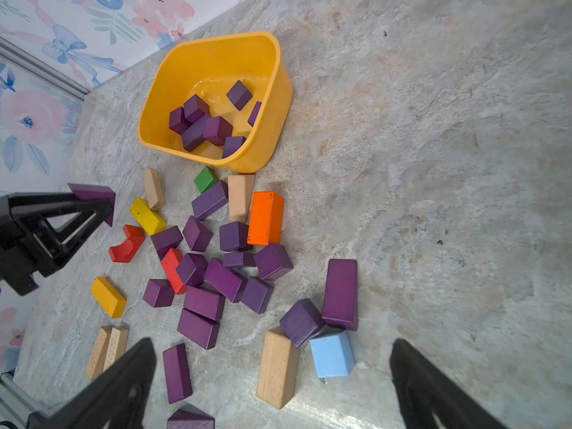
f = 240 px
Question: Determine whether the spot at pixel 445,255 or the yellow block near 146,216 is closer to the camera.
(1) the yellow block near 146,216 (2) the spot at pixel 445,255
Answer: 2

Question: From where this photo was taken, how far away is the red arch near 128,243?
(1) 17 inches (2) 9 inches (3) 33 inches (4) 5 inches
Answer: 1

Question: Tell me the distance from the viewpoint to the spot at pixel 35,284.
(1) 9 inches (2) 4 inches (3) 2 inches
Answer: 1

